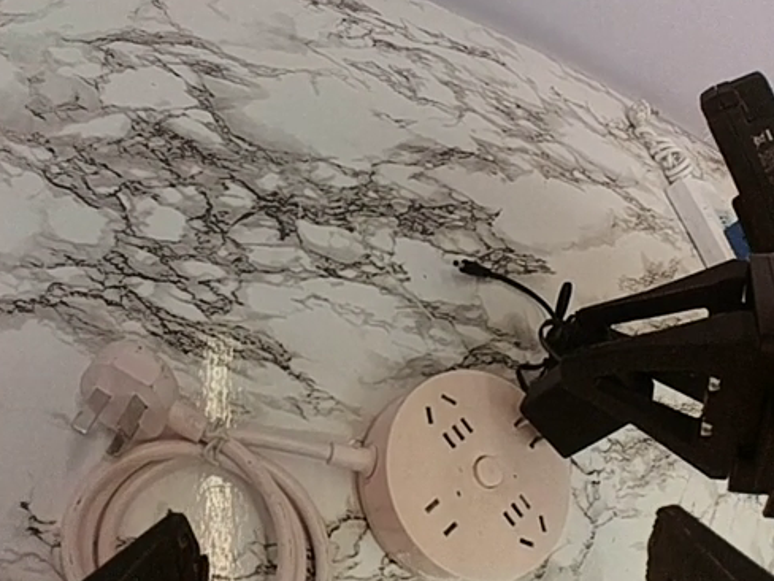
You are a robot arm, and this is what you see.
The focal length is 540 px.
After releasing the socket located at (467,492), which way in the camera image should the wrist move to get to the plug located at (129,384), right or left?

Left.

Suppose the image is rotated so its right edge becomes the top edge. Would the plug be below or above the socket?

Below.

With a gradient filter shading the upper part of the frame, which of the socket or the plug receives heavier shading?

The plug.

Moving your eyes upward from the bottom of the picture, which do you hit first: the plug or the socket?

The socket.

